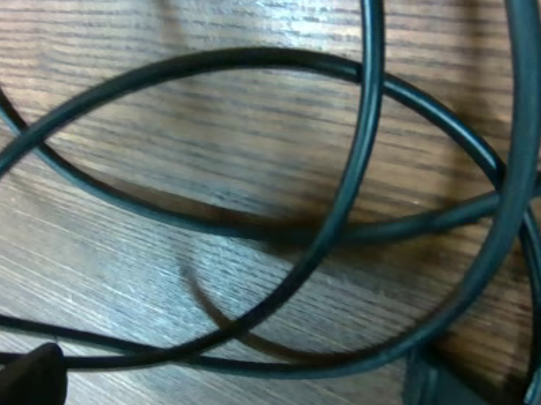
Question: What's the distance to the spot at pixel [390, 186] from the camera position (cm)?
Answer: 9.3

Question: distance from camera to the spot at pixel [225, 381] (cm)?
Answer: 12.9

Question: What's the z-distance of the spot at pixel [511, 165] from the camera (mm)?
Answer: 76

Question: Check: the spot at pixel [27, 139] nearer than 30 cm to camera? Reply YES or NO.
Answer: YES.

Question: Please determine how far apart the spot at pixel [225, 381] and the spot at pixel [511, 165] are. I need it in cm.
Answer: 9.7

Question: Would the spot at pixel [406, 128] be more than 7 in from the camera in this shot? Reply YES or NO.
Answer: NO.

